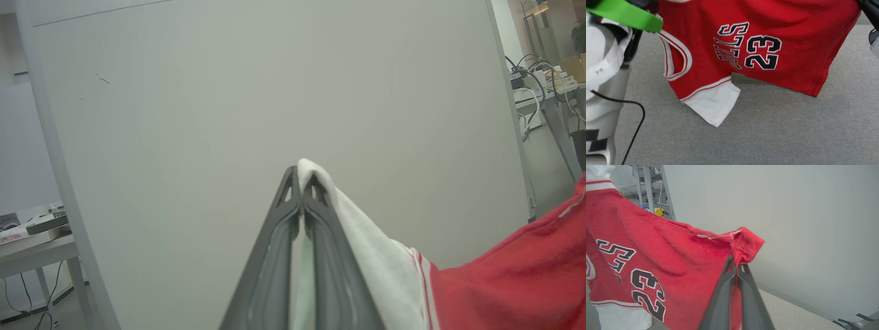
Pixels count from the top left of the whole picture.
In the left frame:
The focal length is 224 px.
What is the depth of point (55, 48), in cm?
46.2
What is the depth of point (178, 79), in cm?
50.6
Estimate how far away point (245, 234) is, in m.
0.522
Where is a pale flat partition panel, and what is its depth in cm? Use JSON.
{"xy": [274, 91], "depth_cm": 54.0}
